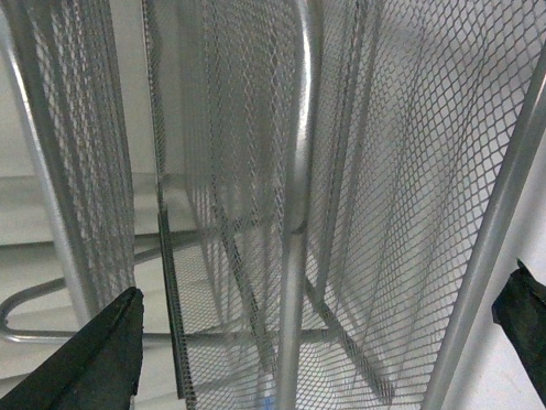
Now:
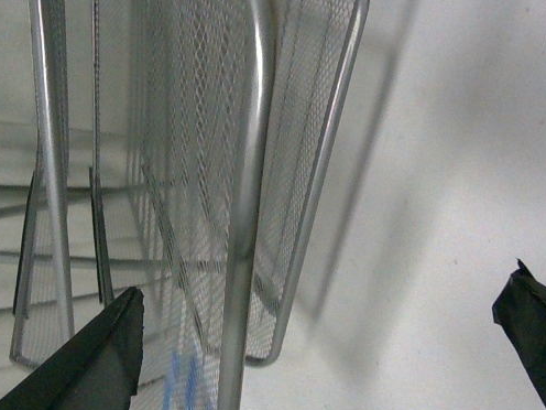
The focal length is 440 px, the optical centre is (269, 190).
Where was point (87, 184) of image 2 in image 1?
[156, 230]
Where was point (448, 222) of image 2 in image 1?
out of view
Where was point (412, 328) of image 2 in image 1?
out of view
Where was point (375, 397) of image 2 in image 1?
out of view
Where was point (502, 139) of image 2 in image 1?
out of view
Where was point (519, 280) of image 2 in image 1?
on the gripper
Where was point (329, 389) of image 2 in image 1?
out of view
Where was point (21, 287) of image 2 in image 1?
hidden
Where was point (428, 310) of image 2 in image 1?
out of view
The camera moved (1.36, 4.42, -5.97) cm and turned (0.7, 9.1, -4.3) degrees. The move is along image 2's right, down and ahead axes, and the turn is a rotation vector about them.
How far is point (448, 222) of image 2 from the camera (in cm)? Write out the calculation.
In image 1: out of view, so can't triangulate
Estimated depth: about 19.0 cm
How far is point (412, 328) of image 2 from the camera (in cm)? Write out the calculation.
In image 1: out of view, so can't triangulate
Estimated depth: about 21.3 cm
